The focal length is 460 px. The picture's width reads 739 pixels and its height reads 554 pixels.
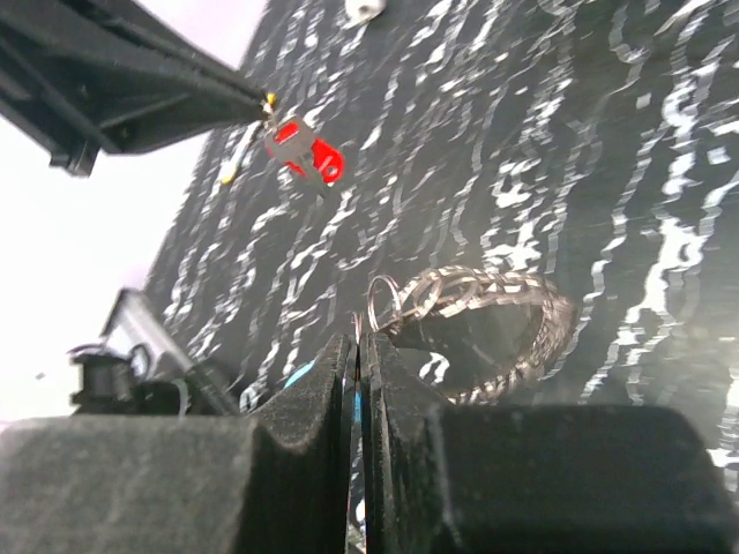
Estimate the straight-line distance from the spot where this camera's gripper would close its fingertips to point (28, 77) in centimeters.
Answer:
17.3

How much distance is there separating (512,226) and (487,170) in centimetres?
6.2

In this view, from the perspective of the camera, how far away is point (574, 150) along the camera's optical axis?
0.356 metres

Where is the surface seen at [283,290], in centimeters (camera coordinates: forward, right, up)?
(53.4, -10.2, -1.1)

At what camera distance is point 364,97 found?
53.4cm

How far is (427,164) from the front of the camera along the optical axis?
446mm

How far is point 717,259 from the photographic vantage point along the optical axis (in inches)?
11.01

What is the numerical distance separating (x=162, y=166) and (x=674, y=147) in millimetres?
726

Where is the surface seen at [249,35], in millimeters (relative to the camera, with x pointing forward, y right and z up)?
(763, -204, 417)

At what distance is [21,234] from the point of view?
0.676 metres

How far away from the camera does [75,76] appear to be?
202 mm

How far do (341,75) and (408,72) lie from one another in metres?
0.112

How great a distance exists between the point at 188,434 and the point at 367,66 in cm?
57.8

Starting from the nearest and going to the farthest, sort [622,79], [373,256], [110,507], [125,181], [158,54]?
[110,507]
[158,54]
[622,79]
[373,256]
[125,181]

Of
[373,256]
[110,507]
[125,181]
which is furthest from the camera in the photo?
[125,181]

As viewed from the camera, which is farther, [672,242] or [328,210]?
[328,210]

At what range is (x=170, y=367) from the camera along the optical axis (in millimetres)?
651

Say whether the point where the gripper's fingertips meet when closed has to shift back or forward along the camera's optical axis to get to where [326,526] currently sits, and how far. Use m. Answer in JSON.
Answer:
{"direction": "back", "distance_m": 0.078}

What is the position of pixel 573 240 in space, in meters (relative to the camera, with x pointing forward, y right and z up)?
(0.338, 0.152, 0.030)

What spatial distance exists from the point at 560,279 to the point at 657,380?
0.092m

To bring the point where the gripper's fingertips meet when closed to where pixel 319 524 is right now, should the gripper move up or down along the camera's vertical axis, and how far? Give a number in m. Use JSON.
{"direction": "down", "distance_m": 0.019}

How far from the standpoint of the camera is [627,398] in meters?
0.290

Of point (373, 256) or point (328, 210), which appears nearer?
point (373, 256)

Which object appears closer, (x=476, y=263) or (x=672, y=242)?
(x=672, y=242)

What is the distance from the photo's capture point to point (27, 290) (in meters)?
0.712

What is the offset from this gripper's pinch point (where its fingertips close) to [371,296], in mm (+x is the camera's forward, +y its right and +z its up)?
(294, 9, 2)

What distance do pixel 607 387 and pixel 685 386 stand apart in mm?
43
